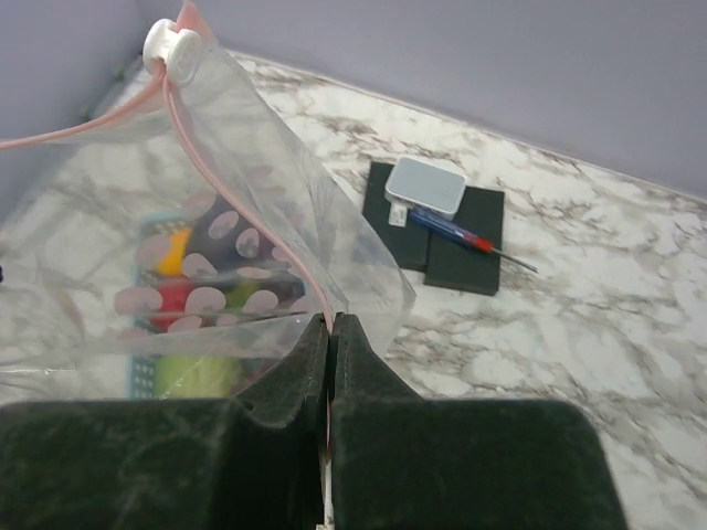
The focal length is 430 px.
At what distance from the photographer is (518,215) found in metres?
0.654

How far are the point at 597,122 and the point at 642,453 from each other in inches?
17.92

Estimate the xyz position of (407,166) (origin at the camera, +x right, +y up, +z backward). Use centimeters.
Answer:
(7.3, 14.8, -63.0)

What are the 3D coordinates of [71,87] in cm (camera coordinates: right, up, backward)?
(-47.4, 29.9, -70.9)

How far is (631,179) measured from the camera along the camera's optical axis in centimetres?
68.3

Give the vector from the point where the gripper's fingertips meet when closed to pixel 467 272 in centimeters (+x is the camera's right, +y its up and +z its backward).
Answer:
(15.7, 1.4, -44.1)

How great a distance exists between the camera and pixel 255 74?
760 mm

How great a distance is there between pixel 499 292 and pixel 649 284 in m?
0.218

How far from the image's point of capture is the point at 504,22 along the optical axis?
0.555 m

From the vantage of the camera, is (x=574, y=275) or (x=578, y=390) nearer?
(x=578, y=390)

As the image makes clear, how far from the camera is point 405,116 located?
726 mm

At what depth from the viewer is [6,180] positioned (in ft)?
2.119

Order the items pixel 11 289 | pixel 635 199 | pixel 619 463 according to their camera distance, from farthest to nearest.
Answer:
pixel 635 199, pixel 11 289, pixel 619 463

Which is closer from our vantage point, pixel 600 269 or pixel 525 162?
pixel 600 269

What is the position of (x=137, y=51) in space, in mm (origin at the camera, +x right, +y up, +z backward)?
(-416, 411, -811)

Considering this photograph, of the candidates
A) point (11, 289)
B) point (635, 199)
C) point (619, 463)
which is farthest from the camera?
point (635, 199)

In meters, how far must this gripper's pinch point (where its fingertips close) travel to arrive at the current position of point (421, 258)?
0.459

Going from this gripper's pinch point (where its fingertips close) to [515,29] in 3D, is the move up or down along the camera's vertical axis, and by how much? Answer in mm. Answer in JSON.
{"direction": "up", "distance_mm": 330}

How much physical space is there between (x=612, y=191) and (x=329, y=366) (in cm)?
71.6

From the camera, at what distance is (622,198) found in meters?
0.668

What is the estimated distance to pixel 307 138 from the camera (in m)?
0.706

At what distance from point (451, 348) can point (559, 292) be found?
179 mm

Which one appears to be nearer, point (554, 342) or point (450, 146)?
point (554, 342)

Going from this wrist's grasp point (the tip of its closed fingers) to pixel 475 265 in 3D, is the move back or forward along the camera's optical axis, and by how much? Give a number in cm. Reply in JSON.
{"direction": "forward", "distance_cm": 44.5}

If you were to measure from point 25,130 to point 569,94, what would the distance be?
0.817m

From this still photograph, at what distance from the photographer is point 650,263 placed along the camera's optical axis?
62.5cm

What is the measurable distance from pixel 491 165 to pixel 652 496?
0.492m
